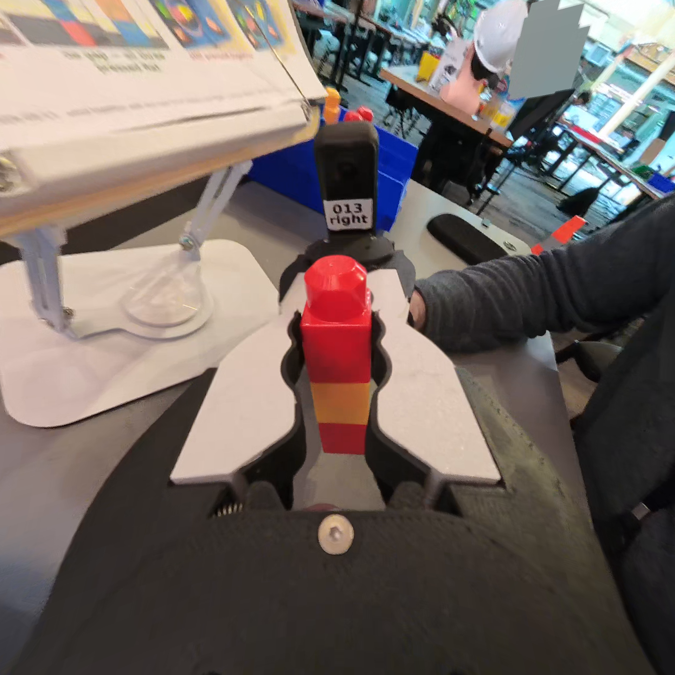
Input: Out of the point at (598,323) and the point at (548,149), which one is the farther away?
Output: The point at (548,149)
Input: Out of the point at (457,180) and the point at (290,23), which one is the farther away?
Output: The point at (457,180)
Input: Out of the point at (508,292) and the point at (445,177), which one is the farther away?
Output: The point at (445,177)
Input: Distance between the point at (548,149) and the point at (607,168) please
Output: 119 cm
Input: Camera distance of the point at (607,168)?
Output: 390 cm
